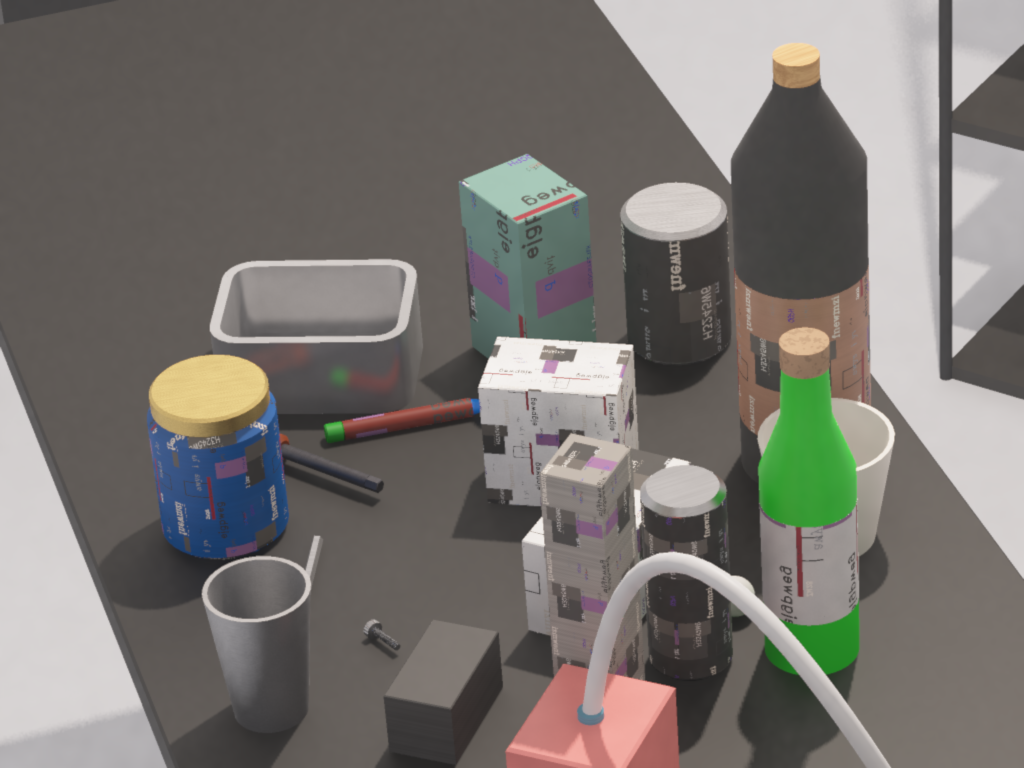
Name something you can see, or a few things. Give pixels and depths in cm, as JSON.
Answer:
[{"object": "can", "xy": [676, 273], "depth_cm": 267.8}]

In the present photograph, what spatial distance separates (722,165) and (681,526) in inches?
91.53

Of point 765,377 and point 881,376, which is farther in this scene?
point 881,376

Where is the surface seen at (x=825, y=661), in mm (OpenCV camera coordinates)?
(196, 173, 2421)

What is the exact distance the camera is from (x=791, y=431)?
2.343 m

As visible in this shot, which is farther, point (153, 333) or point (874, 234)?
point (874, 234)

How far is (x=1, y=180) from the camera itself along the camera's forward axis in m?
2.999

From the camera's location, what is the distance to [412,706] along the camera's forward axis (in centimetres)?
236.1

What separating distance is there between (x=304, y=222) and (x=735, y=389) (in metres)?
0.402

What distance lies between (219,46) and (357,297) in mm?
462

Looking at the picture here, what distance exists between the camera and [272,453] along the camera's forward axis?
2544 mm

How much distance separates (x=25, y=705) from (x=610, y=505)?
1.697m

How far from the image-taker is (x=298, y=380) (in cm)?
269.0

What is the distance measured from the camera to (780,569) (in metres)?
2.389

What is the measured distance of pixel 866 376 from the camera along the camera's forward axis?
256.5 cm

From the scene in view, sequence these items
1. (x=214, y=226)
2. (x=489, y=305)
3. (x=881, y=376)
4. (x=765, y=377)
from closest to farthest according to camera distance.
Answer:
(x=765, y=377) → (x=489, y=305) → (x=214, y=226) → (x=881, y=376)

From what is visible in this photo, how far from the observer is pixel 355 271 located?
9.033 feet

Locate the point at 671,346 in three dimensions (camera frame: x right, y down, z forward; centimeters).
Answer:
(11.2, -2.6, 271.3)
